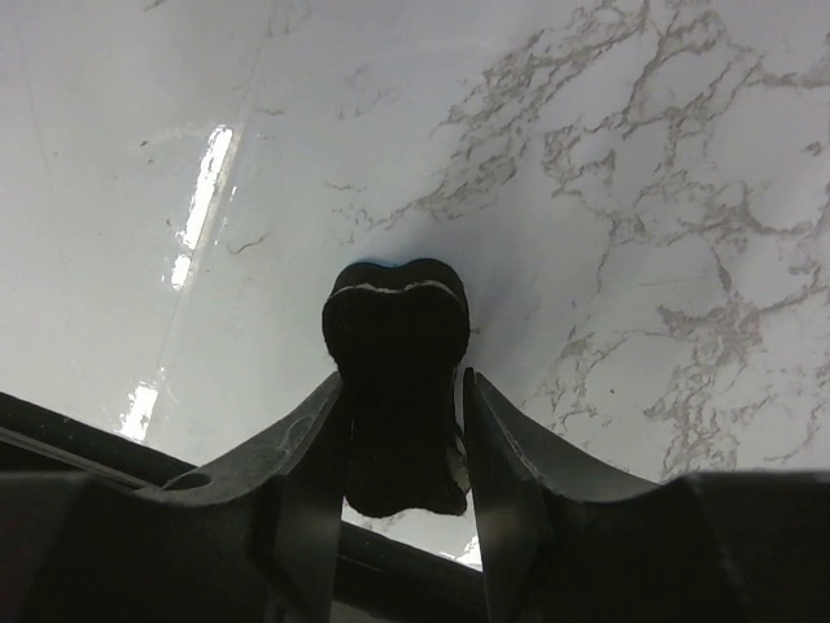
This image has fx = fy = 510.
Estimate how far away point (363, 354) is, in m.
0.131
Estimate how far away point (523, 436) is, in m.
0.095
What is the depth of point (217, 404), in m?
0.161
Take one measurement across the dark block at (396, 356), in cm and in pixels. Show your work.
Actual span ≈ 7.3 cm
Endpoints: (395, 267), (399, 512)
Apparent span = sqrt((399 - 395)^2 + (512 - 267)^2) = 245 px
